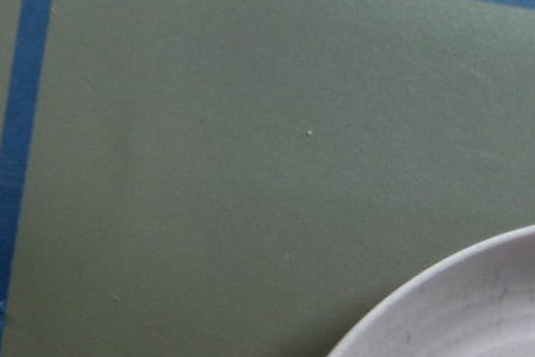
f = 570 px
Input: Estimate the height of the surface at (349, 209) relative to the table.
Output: About 0.0 in
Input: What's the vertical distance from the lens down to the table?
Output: About 7.6 in
